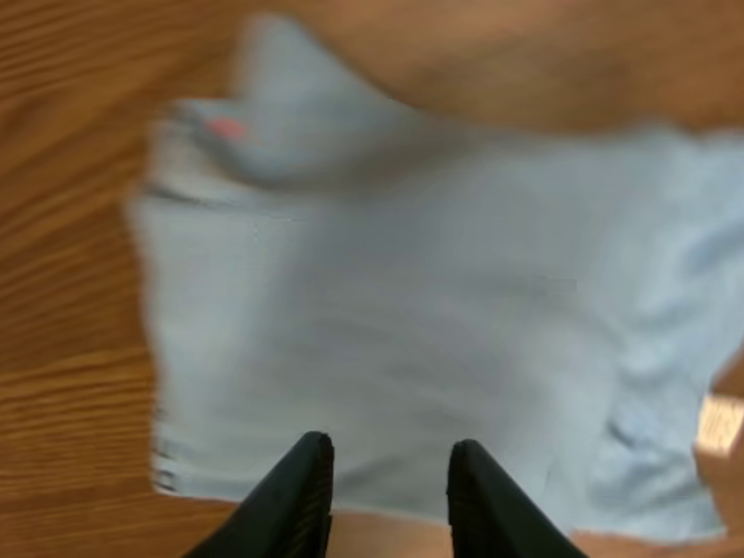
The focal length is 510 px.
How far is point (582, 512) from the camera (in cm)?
24.8
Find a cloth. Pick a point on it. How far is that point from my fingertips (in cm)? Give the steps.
Where the fingertips would meet: pixel (388, 458), depth ≈ 9.5 cm
Cloth: pixel (501, 287), depth ≈ 22.3 cm
Forward = object depth - fingertip depth = 22.3 - 9.5 = 12.8 cm
Right of the fingertips ≈ 4.9 cm
Down from the fingertips ≈ -3.1 cm
Straight-line distance = √(forward² + right² + down²) = √(12.8² + 4.9² + (-3.1)²) = 14.1 cm
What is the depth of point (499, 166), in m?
0.208
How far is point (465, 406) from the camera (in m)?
0.241
